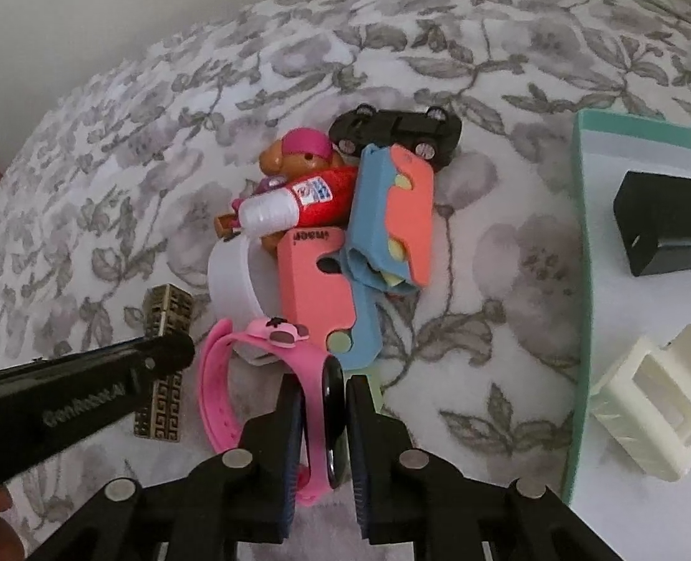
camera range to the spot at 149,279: 23.9 centimeters
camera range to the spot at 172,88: 37.2 centimeters
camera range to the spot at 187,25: 48.4 centimeters
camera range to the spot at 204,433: 17.8 centimeters
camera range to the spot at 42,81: 60.6 centimeters
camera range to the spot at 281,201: 17.0 centimeters
